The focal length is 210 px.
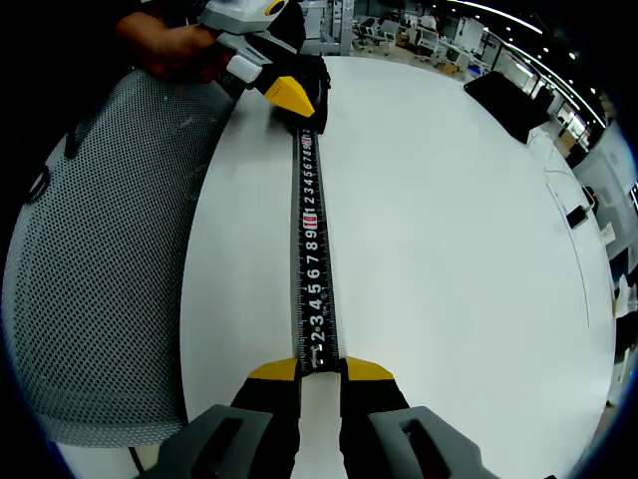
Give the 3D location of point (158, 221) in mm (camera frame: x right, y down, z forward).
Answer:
(-151, -28, 151)

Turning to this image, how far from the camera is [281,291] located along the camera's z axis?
0.14m

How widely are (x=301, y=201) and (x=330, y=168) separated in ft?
0.17

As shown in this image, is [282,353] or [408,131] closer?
[282,353]

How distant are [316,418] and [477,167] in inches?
12.35

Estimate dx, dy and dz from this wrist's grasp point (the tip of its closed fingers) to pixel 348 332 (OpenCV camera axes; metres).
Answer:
(0.013, -0.009, 0.004)

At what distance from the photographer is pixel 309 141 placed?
7.36 inches

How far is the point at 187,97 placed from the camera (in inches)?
7.12

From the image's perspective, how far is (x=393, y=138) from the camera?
0.21 meters

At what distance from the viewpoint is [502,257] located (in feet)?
0.50

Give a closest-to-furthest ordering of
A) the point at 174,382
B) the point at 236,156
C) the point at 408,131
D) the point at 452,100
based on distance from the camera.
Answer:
the point at 174,382 → the point at 236,156 → the point at 408,131 → the point at 452,100

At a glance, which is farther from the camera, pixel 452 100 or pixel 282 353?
pixel 452 100

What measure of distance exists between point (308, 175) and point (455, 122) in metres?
0.28

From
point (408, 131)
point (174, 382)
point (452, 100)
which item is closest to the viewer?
point (174, 382)

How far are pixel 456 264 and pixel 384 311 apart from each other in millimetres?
76

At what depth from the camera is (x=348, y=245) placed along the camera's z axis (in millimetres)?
153

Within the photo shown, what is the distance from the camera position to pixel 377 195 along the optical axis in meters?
0.17

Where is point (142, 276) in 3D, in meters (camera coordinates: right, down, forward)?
(-0.146, 0.020, 0.125)

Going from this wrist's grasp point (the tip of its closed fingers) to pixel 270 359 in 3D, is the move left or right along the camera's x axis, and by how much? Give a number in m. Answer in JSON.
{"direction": "left", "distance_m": 0.037}

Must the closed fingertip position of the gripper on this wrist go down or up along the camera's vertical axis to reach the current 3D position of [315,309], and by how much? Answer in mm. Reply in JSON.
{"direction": "up", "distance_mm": 28}

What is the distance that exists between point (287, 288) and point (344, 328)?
0.05 meters

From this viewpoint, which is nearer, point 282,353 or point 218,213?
point 282,353

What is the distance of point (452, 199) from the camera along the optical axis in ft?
0.58

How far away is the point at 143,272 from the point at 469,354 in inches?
10.60

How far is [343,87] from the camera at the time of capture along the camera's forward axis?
262mm

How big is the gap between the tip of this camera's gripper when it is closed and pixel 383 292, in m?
0.05

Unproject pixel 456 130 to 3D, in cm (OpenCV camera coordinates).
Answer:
(20.6, -18.6, 23.5)
